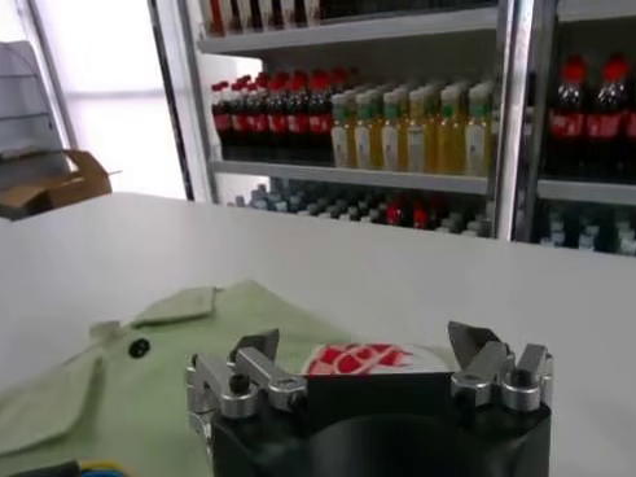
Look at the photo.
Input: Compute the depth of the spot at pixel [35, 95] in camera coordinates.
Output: The depth is 291.6cm.
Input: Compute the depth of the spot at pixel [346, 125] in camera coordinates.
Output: The depth is 114.0cm.
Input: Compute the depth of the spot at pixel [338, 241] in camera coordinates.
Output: The depth is 54.1cm.
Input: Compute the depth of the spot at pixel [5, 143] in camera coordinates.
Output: The depth is 287.2cm.
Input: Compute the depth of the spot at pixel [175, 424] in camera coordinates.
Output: The depth is 28.5cm.
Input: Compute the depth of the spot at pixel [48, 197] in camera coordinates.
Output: The depth is 255.0cm.
